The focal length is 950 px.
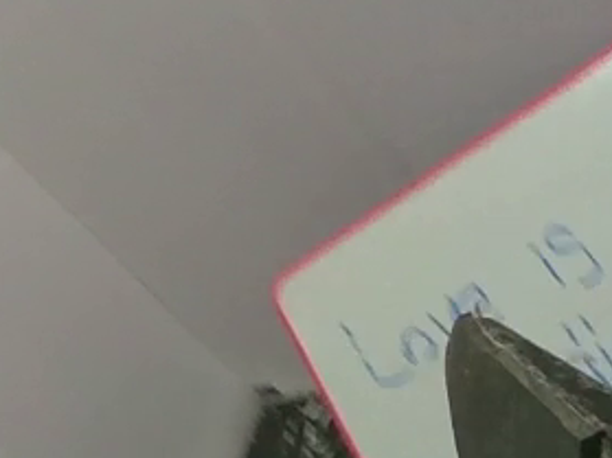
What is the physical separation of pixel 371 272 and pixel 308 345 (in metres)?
0.08

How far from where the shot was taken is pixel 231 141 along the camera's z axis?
0.94m

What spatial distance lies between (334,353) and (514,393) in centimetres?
68.5

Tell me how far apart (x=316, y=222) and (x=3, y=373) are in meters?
0.36

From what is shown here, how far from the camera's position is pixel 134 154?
1002 millimetres

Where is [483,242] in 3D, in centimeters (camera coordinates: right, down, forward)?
(13.5, 1.0, 75.2)

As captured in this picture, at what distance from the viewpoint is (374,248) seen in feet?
2.58

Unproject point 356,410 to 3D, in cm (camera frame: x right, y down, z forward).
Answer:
(3.9, 14.9, 78.8)

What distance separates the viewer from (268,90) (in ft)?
2.91

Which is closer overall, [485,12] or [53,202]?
[485,12]

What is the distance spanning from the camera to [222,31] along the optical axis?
855mm

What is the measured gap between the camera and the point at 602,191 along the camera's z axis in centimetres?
71.8

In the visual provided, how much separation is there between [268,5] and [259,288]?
0.37m

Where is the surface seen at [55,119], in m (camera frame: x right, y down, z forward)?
(-0.270, -0.118, 1.003)

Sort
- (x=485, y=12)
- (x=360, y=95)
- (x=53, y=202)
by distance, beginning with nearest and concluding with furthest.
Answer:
(x=485, y=12), (x=360, y=95), (x=53, y=202)

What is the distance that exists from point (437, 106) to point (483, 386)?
2.357ft

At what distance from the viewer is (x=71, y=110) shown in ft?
3.24

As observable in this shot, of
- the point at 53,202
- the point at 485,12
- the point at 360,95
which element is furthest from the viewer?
the point at 53,202

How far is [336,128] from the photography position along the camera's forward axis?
888 mm

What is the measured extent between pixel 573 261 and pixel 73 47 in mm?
516

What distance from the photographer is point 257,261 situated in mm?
1055
